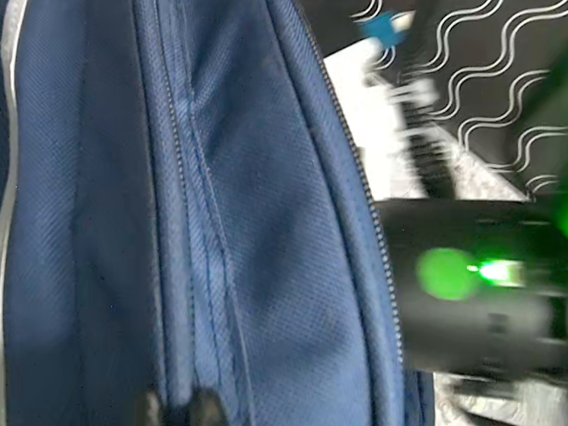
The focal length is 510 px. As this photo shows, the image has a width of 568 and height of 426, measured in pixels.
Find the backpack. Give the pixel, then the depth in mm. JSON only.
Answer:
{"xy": [82, 171], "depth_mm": 113}

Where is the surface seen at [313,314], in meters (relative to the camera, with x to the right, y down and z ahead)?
(0.005, 0.018, 0.105)

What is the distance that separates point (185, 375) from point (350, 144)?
0.203 ft

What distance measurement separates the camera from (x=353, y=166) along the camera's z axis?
11.8 cm

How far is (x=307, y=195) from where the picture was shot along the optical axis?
0.364 ft

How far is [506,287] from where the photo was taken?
17.4 cm

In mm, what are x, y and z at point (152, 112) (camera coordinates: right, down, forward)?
(-29, -20, 106)

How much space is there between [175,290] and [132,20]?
2.71 inches

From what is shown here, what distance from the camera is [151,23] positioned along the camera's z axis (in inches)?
4.73

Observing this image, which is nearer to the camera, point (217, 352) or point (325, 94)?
point (217, 352)

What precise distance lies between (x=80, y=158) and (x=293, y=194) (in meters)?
0.051

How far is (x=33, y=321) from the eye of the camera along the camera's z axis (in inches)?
4.00

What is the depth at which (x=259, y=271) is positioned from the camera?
0.106 m

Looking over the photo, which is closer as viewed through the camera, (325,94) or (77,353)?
(77,353)

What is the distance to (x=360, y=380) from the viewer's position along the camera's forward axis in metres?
0.107

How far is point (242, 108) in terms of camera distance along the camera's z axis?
12.1 centimetres
